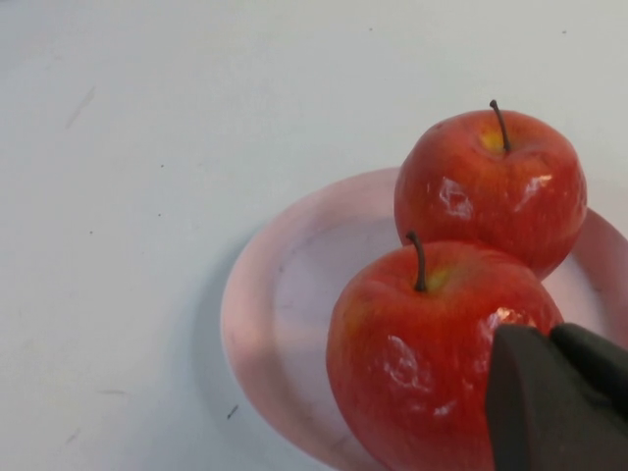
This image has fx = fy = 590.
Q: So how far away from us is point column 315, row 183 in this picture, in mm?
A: ~359 millimeters.
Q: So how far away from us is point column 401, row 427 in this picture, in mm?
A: ~172 millimeters.
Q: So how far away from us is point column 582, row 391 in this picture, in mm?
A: ~85 millimeters.
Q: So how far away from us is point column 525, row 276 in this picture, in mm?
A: ~187 millimeters.
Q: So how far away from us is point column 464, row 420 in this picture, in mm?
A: ~165 millimeters.
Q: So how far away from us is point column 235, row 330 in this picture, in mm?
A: ~268 millimeters.
